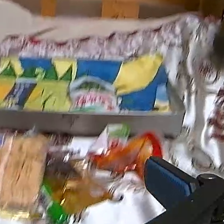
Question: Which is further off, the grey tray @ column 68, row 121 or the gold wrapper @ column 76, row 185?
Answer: the grey tray

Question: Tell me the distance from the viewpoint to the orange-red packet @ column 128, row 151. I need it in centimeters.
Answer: 36.0 centimeters

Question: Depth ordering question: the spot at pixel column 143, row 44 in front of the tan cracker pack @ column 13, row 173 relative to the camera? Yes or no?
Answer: no

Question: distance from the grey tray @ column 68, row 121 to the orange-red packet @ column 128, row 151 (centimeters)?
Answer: 11.2 centimeters

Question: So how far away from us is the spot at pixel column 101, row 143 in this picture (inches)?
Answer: 15.5 inches

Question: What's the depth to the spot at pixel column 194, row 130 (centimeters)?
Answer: 49.5 centimeters

